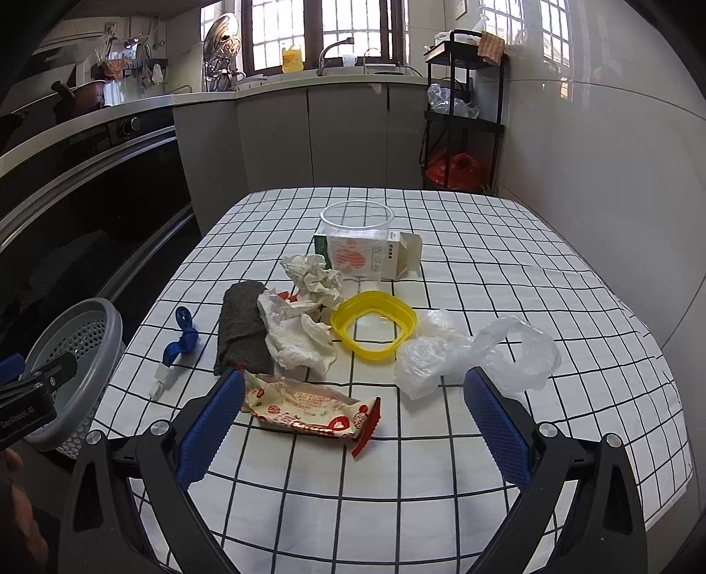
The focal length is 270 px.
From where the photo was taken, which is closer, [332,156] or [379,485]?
[379,485]

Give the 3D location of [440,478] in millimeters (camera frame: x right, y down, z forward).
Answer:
(60, 123, 152)

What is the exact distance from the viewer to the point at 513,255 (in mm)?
369

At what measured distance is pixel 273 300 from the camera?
226 millimetres

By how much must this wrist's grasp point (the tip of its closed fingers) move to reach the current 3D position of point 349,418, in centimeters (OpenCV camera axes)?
(-0.5, 4.2, 4.0)

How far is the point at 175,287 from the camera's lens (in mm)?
329

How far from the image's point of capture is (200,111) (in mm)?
709

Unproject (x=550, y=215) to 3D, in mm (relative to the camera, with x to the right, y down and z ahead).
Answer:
(518, -227, 555)

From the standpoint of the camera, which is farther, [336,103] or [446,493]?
[336,103]

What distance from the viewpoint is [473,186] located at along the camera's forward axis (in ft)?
2.804

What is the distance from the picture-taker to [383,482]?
0.506 feet

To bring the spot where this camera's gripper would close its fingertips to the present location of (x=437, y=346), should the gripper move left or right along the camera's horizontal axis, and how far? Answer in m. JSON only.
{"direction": "right", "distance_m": 0.062}

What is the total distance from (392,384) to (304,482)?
10.6cm

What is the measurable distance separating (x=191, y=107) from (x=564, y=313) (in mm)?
1171

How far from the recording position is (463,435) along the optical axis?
0.176 metres

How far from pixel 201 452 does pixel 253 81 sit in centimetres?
180.2

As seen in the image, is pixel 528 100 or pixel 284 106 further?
pixel 284 106

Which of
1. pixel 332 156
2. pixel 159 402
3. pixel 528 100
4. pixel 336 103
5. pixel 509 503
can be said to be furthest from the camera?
pixel 332 156

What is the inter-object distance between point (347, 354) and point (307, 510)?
14.0 cm

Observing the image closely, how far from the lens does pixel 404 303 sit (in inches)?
10.42

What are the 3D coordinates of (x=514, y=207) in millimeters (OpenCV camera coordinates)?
(370, -217, 521)

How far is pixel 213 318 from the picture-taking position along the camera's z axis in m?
0.284

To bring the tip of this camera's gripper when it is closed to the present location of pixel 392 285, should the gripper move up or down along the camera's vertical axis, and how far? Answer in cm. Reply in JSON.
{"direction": "up", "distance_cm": 5.6}

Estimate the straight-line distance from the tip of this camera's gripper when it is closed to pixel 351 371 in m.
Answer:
0.101

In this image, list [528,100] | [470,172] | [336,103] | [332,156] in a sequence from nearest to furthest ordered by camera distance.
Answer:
[528,100]
[470,172]
[336,103]
[332,156]

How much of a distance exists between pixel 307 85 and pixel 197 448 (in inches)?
51.59

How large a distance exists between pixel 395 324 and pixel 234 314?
0.155 metres
